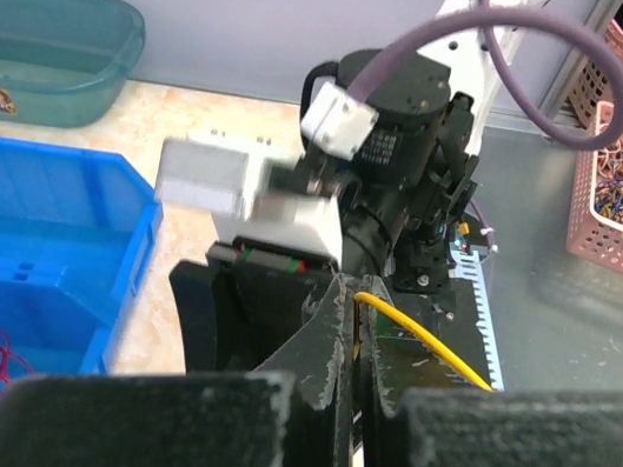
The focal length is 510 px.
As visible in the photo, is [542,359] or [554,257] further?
[554,257]

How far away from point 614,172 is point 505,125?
0.631ft

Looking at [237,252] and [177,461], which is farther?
[237,252]

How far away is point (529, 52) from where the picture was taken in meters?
0.776

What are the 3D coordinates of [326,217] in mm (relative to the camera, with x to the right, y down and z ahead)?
(7, -7, 201)

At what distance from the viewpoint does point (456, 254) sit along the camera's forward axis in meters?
0.646

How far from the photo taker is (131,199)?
0.566 meters

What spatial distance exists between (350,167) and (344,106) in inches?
2.82

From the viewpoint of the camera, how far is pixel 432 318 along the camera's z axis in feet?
1.901

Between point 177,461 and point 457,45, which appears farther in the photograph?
point 457,45

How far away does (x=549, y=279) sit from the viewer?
641mm

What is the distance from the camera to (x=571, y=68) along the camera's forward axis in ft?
2.568

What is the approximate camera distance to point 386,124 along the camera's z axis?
229 mm

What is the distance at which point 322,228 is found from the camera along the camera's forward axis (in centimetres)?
19.8

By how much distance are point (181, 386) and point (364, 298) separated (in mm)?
89

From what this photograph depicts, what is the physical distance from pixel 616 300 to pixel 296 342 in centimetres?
67.2

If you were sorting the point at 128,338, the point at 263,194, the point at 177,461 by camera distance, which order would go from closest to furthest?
the point at 177,461 → the point at 263,194 → the point at 128,338

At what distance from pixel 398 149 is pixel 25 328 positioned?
0.406m

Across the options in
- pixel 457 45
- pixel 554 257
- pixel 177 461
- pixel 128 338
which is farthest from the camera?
pixel 554 257

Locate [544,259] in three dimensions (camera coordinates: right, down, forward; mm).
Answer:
(316, 35, 663)

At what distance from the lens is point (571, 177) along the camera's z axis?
78.5 cm

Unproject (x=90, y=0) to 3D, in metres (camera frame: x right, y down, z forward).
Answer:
(-0.328, -0.349, 0.778)

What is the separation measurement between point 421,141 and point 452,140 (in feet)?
0.283
